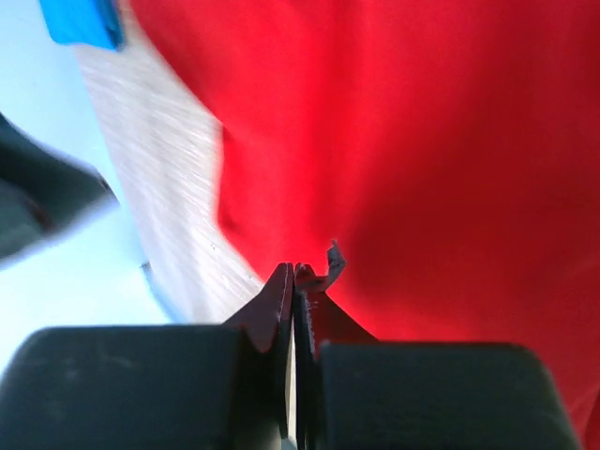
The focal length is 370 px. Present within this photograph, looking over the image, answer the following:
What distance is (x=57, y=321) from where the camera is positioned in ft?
2.375

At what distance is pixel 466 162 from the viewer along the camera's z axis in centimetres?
13.4

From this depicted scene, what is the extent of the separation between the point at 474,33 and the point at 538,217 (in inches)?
2.53

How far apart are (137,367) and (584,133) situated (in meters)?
0.127

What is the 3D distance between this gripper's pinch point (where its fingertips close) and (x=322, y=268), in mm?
82

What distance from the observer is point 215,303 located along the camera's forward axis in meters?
0.481

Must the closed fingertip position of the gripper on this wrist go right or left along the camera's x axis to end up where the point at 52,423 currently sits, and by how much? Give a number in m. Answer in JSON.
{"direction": "left", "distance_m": 0.017}

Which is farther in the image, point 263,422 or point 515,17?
point 515,17

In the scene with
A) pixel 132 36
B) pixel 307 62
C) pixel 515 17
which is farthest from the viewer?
pixel 132 36

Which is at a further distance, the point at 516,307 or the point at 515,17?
the point at 516,307

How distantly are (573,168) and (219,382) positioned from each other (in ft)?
0.401

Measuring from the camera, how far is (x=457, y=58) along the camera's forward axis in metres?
0.122

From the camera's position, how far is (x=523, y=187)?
123mm

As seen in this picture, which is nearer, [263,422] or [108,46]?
[263,422]

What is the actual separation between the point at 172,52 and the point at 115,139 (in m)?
0.293

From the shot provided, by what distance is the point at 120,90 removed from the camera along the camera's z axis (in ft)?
1.369

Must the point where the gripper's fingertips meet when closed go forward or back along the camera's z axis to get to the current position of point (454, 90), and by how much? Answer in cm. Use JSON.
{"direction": "back", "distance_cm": 2.3}

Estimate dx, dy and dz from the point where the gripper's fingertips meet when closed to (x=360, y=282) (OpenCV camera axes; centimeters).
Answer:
(3.6, 1.4, 5.6)

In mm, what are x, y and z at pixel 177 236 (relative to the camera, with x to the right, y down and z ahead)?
(-165, 16, 488)

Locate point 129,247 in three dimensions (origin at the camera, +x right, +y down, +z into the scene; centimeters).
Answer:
(-35.9, 4.9, 76.6)

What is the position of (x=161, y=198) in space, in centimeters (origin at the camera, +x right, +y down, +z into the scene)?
(-17.8, -3.4, 46.7)

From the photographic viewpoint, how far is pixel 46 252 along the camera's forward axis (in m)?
0.658

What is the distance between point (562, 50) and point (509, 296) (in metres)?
0.089

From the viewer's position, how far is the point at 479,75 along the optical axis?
11.9 cm

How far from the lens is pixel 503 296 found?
147 mm

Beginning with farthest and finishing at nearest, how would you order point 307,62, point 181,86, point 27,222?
1. point 181,86
2. point 307,62
3. point 27,222

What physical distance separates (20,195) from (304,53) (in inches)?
5.26
